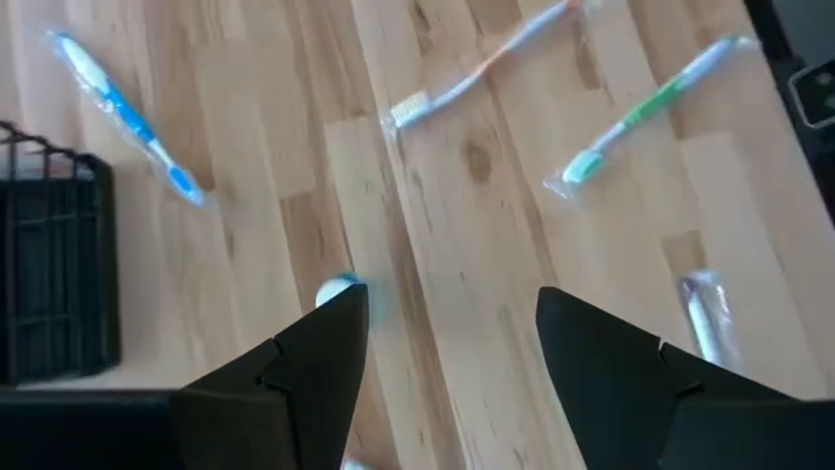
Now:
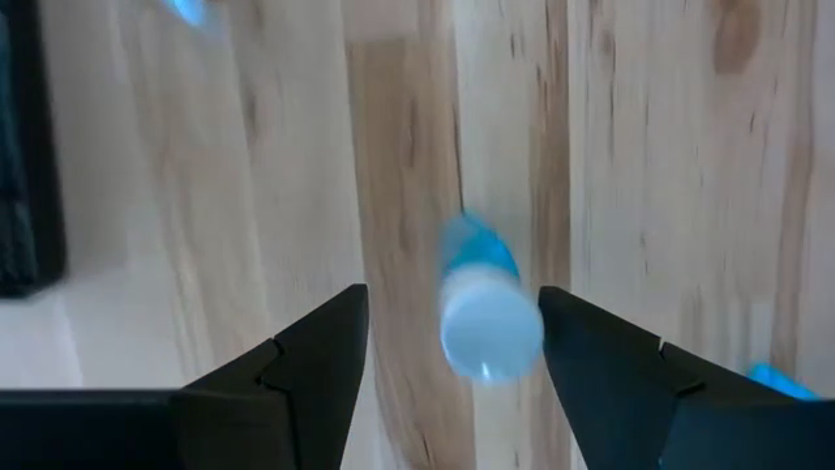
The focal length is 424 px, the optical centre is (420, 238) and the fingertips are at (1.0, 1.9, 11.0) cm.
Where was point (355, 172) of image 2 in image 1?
[291, 266]
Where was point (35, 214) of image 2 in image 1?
[109, 321]
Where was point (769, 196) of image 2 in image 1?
[524, 242]
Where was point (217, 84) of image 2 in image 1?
[211, 233]
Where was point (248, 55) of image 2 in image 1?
[228, 216]
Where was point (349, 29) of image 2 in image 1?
[280, 192]
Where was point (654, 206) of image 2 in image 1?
[464, 258]
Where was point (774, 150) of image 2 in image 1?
[519, 218]
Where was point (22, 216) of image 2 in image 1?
[103, 322]
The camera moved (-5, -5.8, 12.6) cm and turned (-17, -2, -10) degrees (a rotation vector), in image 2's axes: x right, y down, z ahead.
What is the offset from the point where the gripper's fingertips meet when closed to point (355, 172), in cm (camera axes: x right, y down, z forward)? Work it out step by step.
Match in image 1: (291, 266)
Lens distortion: small
Without the rotation = (291, 266) rotated by (17, 2, 10) degrees = (311, 117)
Disparity in y = 117 - 172 = -55 px
Pixels from centre = 117 - 238 = -121 px
Depth = (focal length * move down - pixels from centre * move ahead) / disparity = (424 * (-5.8) - (-121) * 12.6) / (-55) = (-2459.2 - (-1524.6)) / (-55) = -934.6 / (-55) = 17.0 cm
Right of the camera = (x - centre x) * depth / focal length = (355 - 420) * 17.0 / 424 = -2.6 cm
Down from the camera = (y - centre y) * depth / focal length = (172 - 238) * 17.0 / 424 = -2.6 cm
Offset = (right, down, depth) - fingertips = (-2.6, -2.6, 17.0) - (1.0, 1.9, 11.0) = (-3.6, -4.5, 6.0) cm
Between the fingers? no
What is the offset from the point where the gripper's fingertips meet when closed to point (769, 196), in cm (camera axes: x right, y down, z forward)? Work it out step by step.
Match in image 1: (524, 242)
Lens distortion: small
Without the rotation = (524, 242) rotated by (17, 2, 10) degrees = (553, 134)
Disparity in x = 553 - 769 = -216 px
Pixels from centre = 553 - 420 = 133 px
Depth = (focal length * move right - pixels from centre * move ahead) / disparity = (424 * (-5) - 133 * 12.6) / (-216) = (-2120 - 1675.8) / (-216) = -3795.8 / (-216) = 17.6 cm
Right of the camera ≈ 14.7 cm
Down from the camera ≈ -1.8 cm
Offset = (right, down, depth) - fingertips = (14.7, -1.8, 17.6) - (1.0, 1.9, 11.0) = (13.7, -3.7, 6.6) cm
Between the fingers? no
